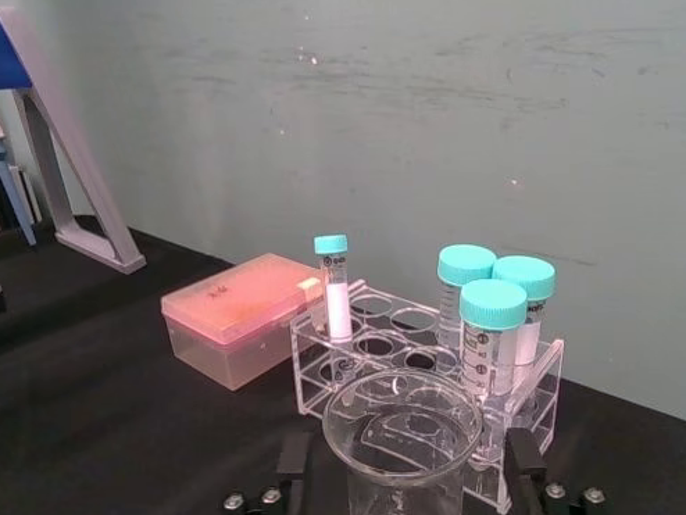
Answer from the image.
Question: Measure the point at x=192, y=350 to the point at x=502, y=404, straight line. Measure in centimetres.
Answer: My estimate is 25.2 cm.

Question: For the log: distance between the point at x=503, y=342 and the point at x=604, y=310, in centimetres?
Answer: I get 44.8 cm.

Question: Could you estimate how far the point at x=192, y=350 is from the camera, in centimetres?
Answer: It's roughly 43.3 cm from the lens.

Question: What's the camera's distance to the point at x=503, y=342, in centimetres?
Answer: Its depth is about 27.2 cm.

